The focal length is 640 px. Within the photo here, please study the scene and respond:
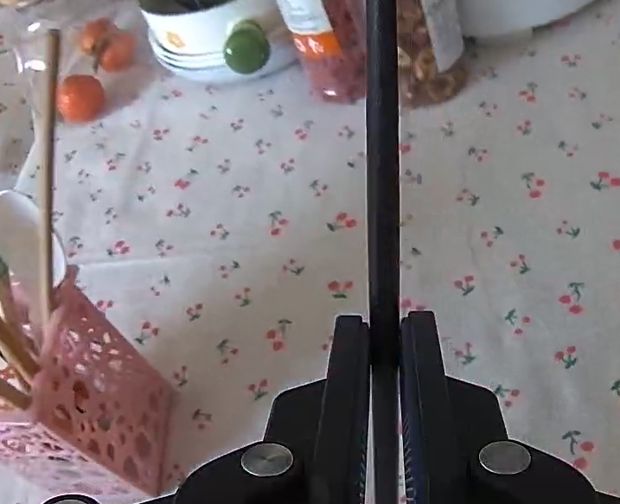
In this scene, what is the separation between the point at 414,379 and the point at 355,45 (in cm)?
35.5

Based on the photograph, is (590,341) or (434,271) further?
(434,271)

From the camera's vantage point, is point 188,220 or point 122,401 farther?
point 188,220

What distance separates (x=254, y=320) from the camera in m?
0.351

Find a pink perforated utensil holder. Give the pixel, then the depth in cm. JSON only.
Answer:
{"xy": [72, 398], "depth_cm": 25.6}

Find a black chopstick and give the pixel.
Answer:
[383,113]

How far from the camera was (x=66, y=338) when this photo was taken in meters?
0.260

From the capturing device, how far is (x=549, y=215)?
0.328 m

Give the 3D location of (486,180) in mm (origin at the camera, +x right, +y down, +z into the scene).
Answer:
(100, -40, 357)

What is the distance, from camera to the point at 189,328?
0.361m

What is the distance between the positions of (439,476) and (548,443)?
0.711ft

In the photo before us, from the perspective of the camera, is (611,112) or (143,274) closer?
(611,112)

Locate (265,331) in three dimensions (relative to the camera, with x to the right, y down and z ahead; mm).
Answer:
(-24, 43, 345)

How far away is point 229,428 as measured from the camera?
315 mm

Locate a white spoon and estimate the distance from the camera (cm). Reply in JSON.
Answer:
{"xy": [20, 226], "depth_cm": 25.2}

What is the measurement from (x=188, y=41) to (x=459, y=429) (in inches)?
16.78

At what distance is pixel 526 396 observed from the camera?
0.274 metres

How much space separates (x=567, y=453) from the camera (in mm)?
251

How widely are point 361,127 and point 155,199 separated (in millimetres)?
149

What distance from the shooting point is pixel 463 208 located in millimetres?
351
